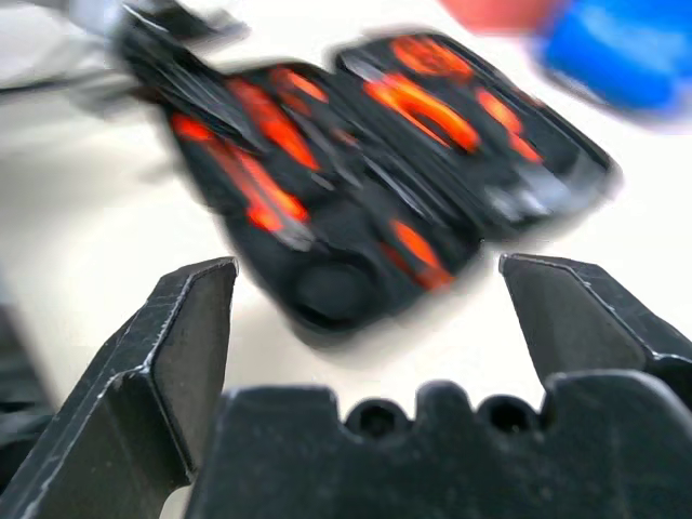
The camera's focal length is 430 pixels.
Euclidean distance the surface at <489, 114> to the surface at <243, 91> (centimetres) = 18.5
distance from camera to the surface at <489, 114> (centimetres) = 32.5
3D distance between the surface at <168, 58> and the surface at <351, 162> (centimetres) = 14.6
depth of the surface at <268, 213> (centimetres) = 25.3
farther from lens, the surface at <524, 276> or the surface at <168, 58> = surface at <168, 58>
the surface at <226, 151> depth estimate (centimetres) = 27.7
depth to the surface at <243, 91> (centimetres) = 31.0
camera depth of the surface at <351, 162> (centimetres) = 28.0
